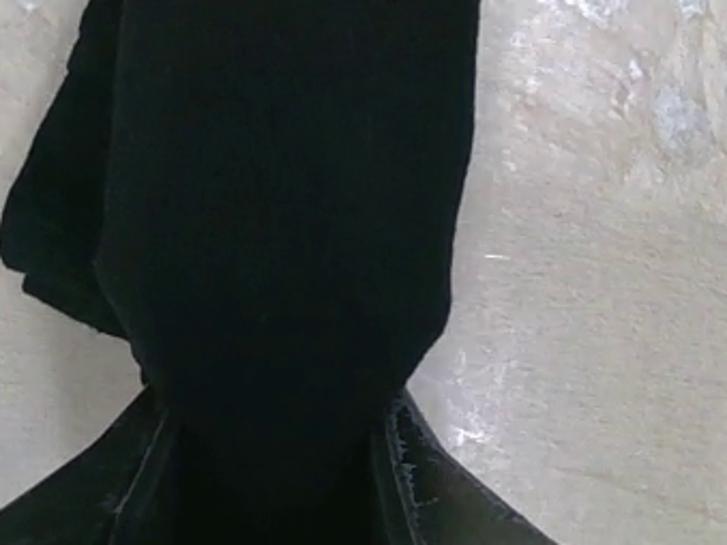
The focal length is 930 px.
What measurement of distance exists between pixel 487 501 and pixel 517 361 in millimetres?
83

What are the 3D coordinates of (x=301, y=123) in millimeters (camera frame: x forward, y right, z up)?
(113, -8, 18)

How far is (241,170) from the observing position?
0.372ft

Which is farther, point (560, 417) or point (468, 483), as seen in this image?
point (560, 417)

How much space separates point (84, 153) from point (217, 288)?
0.158ft

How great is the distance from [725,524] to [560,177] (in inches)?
3.17

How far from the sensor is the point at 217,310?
4.56 inches

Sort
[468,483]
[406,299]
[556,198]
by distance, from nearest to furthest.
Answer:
[468,483], [406,299], [556,198]

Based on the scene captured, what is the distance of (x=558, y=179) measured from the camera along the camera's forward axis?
0.546 ft

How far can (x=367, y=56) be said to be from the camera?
4.45 inches

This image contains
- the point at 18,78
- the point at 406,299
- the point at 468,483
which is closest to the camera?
the point at 468,483

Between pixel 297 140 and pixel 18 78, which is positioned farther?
pixel 18 78

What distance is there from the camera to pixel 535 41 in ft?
0.525

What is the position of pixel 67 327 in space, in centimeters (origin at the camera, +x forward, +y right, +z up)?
(15.7, -5.1, -0.9)

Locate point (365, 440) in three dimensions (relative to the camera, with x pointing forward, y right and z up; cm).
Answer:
(11.8, 0.0, -2.1)

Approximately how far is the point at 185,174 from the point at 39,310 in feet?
0.181

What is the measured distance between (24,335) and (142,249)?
0.165ft

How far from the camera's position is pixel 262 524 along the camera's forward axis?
0.118 meters

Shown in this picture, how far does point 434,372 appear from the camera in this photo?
0.171 m

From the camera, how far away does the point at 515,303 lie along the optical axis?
0.170 meters

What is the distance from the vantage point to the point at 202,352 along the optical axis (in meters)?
0.117

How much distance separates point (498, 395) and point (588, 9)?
0.234ft

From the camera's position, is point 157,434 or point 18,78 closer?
point 157,434
